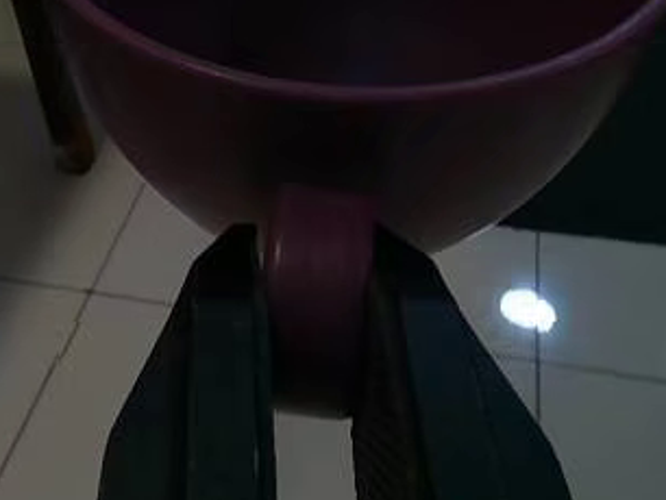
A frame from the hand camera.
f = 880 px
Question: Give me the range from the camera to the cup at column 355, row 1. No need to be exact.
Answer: 7 in

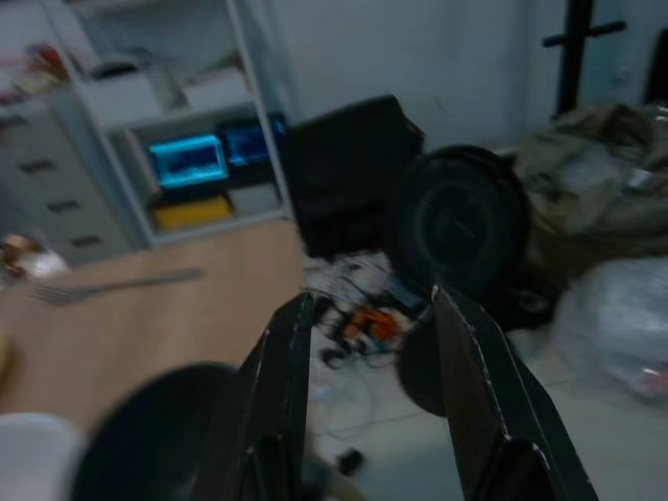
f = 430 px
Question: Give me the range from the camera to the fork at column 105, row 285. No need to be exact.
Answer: 23 in

